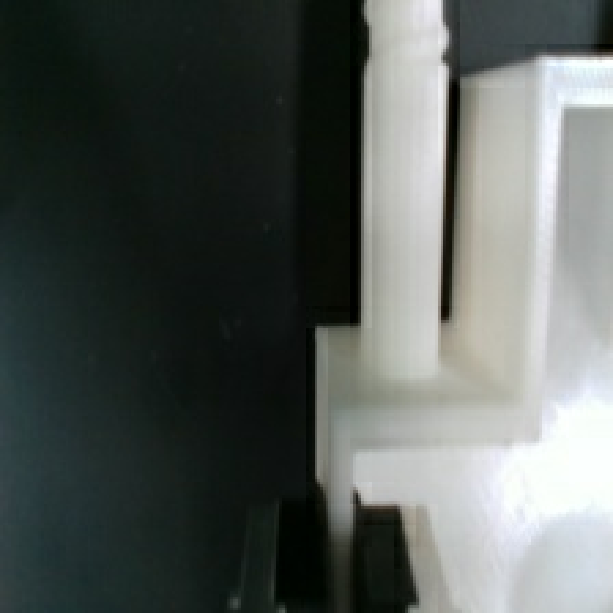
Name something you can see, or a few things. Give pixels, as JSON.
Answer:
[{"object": "squared wall", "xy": [515, 220]}, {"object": "rounded white post", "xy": [406, 192]}]

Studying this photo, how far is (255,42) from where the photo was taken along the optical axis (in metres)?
0.086

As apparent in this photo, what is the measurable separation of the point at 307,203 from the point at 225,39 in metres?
0.024

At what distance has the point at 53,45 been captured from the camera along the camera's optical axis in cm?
8.0

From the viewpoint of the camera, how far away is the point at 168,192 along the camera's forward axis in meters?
0.087

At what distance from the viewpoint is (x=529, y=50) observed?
0.092 metres

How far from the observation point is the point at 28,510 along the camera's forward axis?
0.301 feet

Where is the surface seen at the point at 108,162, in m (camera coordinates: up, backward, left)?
(0.015, -0.085, 0.040)

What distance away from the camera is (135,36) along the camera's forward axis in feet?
0.270

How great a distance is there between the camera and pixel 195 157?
0.087 metres

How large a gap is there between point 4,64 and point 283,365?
0.062m

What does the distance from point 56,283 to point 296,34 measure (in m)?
0.056

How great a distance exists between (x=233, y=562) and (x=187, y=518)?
0.012 metres

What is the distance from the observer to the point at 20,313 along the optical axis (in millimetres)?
86

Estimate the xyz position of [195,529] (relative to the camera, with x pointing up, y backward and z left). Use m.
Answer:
(-0.029, -0.098, 0.026)
